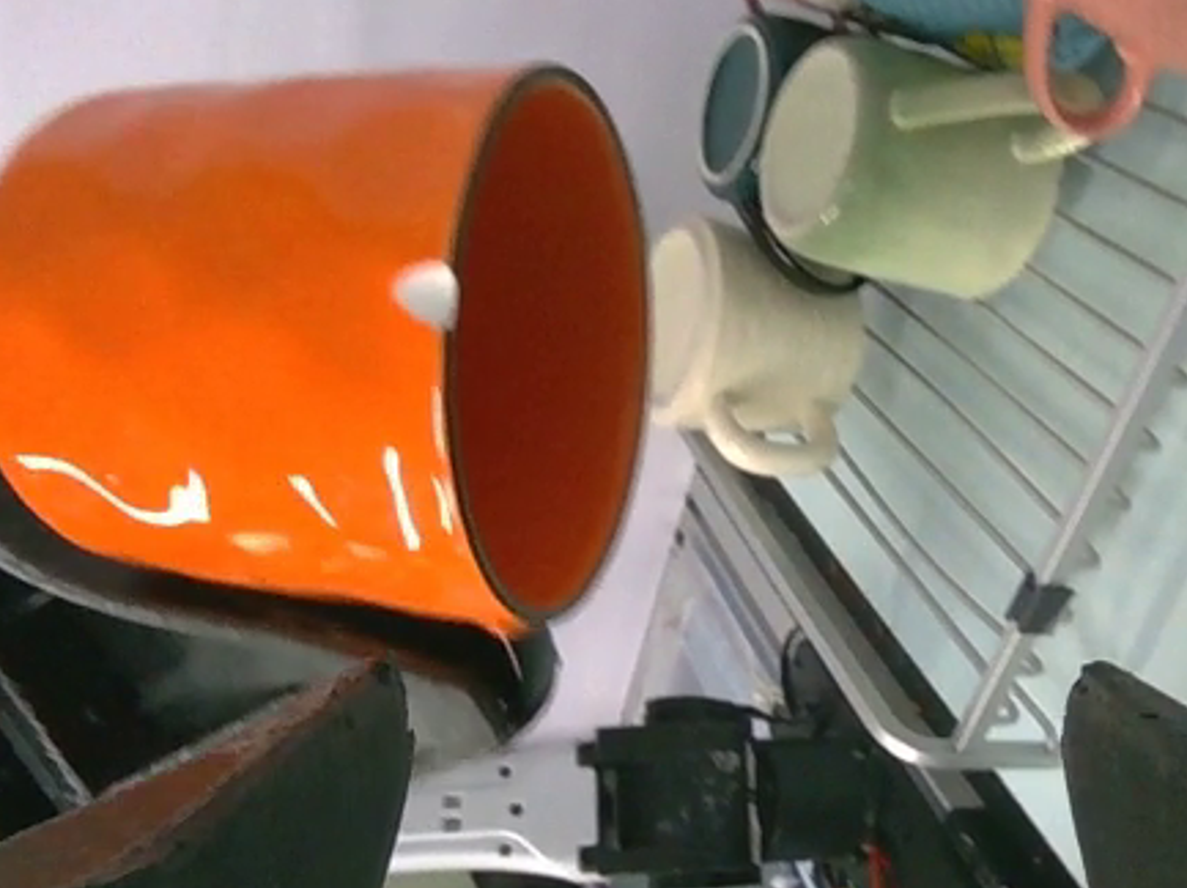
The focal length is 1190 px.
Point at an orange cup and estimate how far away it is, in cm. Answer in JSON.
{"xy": [305, 278], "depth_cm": 16.6}
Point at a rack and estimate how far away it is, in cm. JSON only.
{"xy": [1023, 401], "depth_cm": 52.5}
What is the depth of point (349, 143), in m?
0.17
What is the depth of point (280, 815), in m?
0.11
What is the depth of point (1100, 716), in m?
0.13
